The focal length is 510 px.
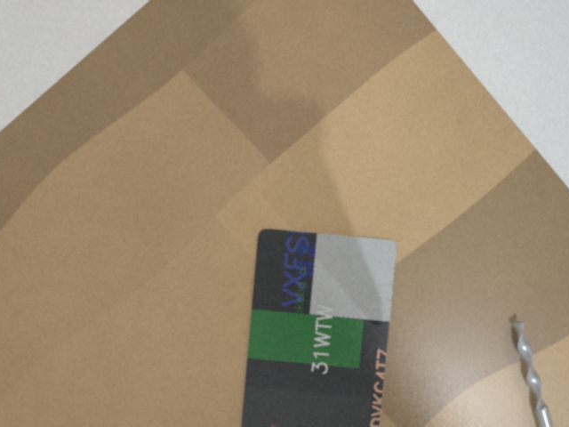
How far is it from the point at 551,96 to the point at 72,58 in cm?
18.5

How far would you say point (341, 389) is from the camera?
0.200 metres

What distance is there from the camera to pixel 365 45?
0.638ft

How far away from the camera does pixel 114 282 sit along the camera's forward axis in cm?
20.4

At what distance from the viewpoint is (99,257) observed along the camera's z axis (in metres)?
0.204

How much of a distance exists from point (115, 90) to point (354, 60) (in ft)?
0.304

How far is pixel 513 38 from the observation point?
19.2 cm

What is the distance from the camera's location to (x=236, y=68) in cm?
19.8

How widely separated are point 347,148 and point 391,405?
102mm

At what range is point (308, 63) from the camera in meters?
0.196

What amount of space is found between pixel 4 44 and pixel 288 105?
112mm

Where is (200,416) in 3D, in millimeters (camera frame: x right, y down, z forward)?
(-33, 80, 204)

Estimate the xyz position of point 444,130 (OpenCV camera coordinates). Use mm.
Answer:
(61, -32, 194)

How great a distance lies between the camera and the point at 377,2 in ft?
0.635
